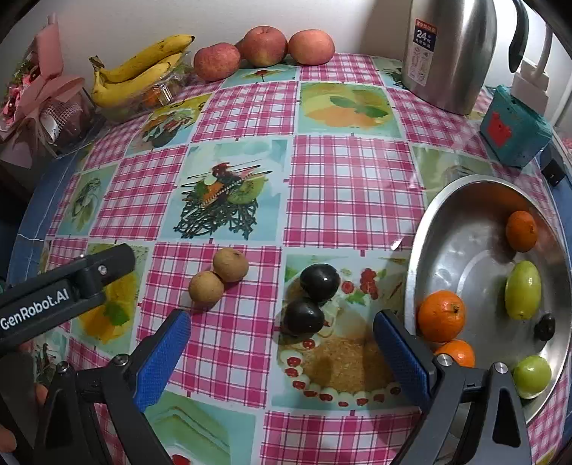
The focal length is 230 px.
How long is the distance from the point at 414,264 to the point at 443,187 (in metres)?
0.111

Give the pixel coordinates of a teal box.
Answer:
[513,129]

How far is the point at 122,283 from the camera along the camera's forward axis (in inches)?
7.16

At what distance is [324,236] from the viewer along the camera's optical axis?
177 millimetres

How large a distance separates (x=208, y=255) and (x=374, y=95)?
0.901 ft

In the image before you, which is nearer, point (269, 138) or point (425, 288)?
point (425, 288)

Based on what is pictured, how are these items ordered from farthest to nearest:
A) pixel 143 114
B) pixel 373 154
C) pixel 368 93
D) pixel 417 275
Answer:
pixel 143 114 > pixel 368 93 > pixel 373 154 > pixel 417 275

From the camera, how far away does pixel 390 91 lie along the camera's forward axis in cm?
25.3

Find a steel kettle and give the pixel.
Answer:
(452,47)

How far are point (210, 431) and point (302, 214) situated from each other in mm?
190

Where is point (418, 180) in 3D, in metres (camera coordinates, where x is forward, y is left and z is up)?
(0.189, -0.124, 0.050)

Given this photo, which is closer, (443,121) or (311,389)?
(311,389)

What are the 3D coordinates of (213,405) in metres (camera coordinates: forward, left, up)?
(0.130, 0.053, -0.127)

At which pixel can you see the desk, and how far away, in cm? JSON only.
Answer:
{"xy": [349, 183], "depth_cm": 19.5}

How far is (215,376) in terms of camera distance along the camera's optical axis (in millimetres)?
140

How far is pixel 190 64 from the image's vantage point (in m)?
0.318

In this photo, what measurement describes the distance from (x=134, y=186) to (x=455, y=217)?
1.109 feet

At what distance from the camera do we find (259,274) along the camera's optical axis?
0.563 feet

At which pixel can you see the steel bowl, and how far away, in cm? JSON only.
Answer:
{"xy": [467, 251], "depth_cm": 15.5}

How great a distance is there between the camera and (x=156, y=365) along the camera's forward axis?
0.221ft

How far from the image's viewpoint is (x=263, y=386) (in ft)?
0.442
